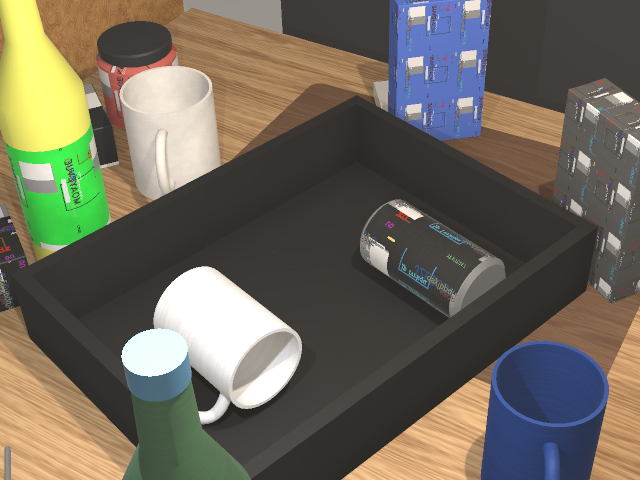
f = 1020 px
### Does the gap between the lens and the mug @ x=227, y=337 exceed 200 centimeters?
No

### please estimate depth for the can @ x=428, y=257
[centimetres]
87.5 centimeters

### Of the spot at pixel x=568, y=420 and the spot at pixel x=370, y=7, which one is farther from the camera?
The spot at pixel x=370, y=7

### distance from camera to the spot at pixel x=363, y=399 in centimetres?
74.0 centimeters

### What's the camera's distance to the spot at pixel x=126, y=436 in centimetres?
81.2 centimeters

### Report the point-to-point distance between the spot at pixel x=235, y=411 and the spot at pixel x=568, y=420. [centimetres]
26.2 centimeters

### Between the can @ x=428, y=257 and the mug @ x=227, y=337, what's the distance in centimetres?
20.0 centimeters

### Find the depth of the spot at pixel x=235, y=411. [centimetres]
82.6 centimeters

